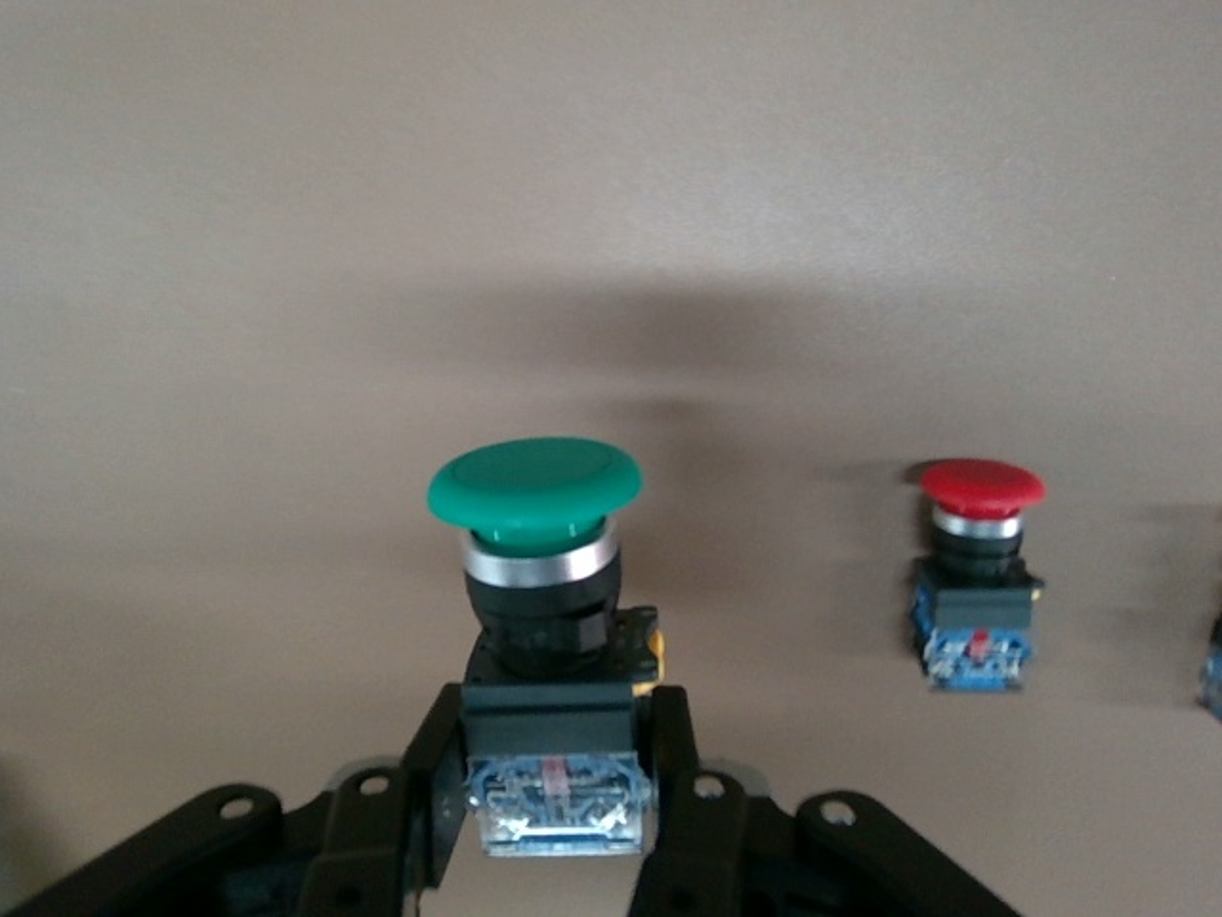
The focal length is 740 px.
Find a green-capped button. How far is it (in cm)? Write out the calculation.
Location: (537, 497)
Edges: (428, 496), (632, 496)
Span in pixels = 632 - 428 = 204 px
True span ~ 3.8 cm
Distance = focal length * true span / span in pixels = 740 * 3.8 / 204 = 13.8 cm
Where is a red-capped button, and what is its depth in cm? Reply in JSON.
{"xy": [974, 488], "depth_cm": 24.6}
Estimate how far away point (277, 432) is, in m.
0.30
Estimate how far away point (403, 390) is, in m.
0.29
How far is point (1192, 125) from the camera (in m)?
0.23
